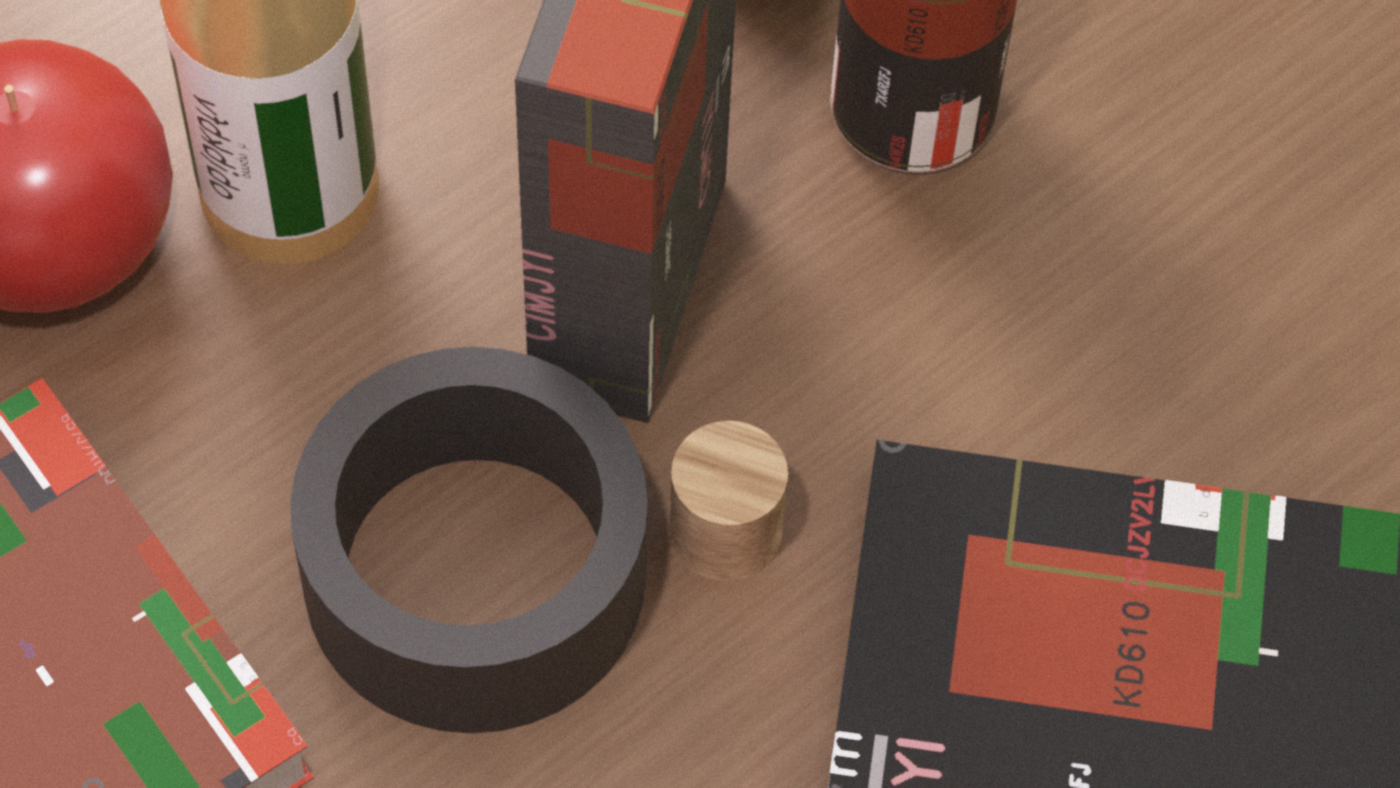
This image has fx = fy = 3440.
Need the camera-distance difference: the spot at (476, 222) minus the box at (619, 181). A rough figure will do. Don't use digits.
fifteen centimetres
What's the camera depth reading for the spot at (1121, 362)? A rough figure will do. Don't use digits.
one hundred six centimetres
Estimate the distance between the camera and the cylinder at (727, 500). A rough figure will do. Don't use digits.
ninety-nine centimetres
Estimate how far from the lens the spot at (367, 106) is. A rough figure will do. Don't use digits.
one hundred three centimetres
